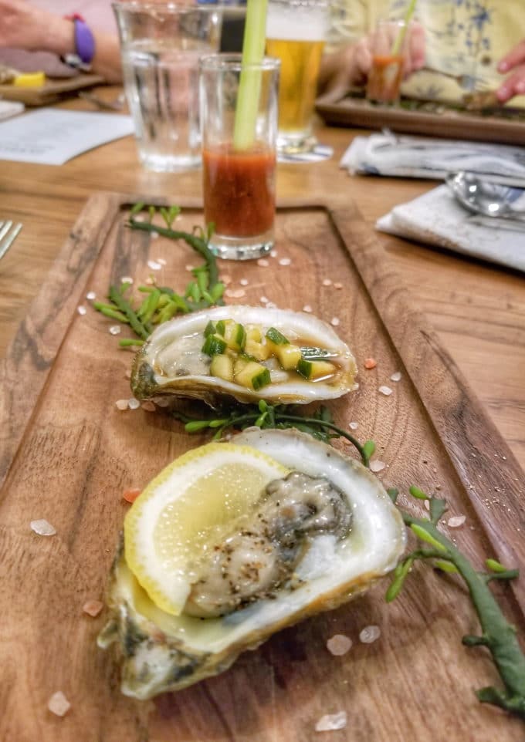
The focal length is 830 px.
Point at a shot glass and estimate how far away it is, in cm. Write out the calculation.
Pixel: (238, 153)
Endpoints: (237, 54), (242, 259)
Size in pixels = sqrt((242 - 237)^2 + (259 - 54)^2) = 205 px
Real size ≈ 9.6 cm
Distance from the camera = focal length * real size / size in pixels = 830 * 9.6 / 205 = 38.9 cm
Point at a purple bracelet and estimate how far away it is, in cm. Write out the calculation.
Pixel: (84, 42)
Endpoints: (79, 18), (88, 64)
Size in pixels = sqrt((88 - 79)^2 + (64 - 18)^2) = 47 px
Real size ≈ 4.2 cm
Distance from the camera = focal length * real size / size in pixels = 830 * 4.2 / 47 = 74.2 cm
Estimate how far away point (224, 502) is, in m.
0.24
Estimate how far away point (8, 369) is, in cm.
29.8
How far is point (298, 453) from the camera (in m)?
0.26
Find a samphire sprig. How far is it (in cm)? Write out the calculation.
Pixel: (274, 419)
Endpoints: (174, 412), (373, 441)
Size in pixels = sqrt((373 - 174)^2 + (441 - 412)^2) = 201 px
Real size ≈ 6.8 cm
Distance from the camera = focal length * real size / size in pixels = 830 * 6.8 / 201 = 28.1 cm
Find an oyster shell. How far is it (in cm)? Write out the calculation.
Pixel: (284, 597)
Endpoints: (122, 676), (381, 486)
Size in pixels = sqrt((381 - 122)^2 + (676 - 486)^2) = 321 px
Real size ≈ 8.8 cm
Distance from the camera = focal length * real size / size in pixels = 830 * 8.8 / 321 = 22.8 cm
